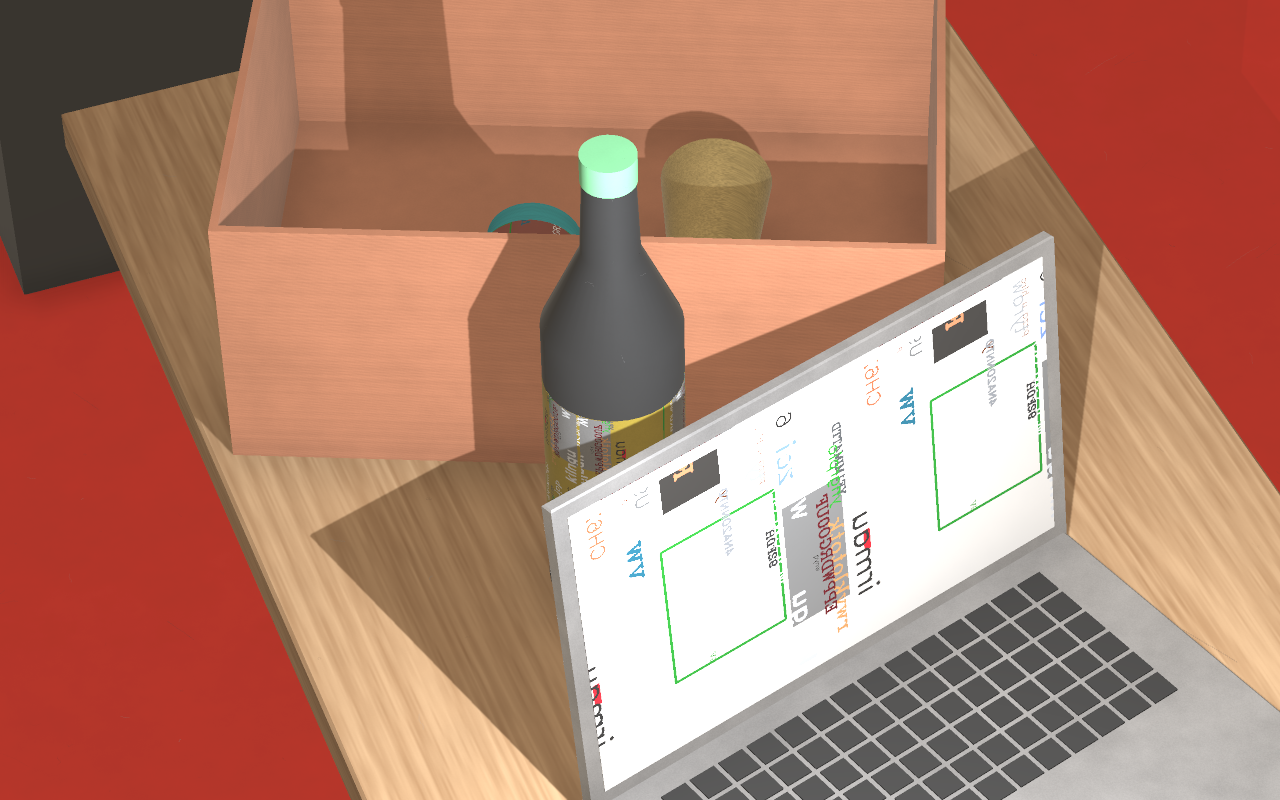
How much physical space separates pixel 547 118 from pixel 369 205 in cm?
13.0

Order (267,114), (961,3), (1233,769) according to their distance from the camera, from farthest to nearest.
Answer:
1. (961,3)
2. (267,114)
3. (1233,769)

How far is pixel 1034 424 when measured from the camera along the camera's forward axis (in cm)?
224.6

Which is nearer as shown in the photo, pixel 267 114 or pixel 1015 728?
pixel 1015 728

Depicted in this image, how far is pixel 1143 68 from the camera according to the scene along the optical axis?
4028mm

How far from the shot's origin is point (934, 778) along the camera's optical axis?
217.5 cm

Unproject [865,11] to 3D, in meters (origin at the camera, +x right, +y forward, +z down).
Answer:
(0.136, 2.504, -0.234)

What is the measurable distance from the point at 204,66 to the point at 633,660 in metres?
1.68

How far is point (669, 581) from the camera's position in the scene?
2119mm

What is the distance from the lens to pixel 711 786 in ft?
7.13

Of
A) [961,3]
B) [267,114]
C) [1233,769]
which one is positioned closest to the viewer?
[1233,769]

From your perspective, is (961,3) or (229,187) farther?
(961,3)

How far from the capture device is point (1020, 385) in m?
2.22

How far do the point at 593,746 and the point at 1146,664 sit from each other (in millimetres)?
312

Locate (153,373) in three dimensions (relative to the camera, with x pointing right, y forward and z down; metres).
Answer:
(-0.437, 3.734, -0.024)

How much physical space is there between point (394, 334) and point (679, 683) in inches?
11.09

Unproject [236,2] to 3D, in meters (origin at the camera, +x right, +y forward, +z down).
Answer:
(-0.357, 3.675, -0.351)

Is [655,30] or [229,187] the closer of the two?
[229,187]

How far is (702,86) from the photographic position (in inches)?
100.45

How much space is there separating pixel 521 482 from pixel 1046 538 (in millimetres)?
299

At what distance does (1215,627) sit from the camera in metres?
2.27

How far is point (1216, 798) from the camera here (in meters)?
2.16

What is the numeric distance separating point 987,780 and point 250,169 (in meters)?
0.56
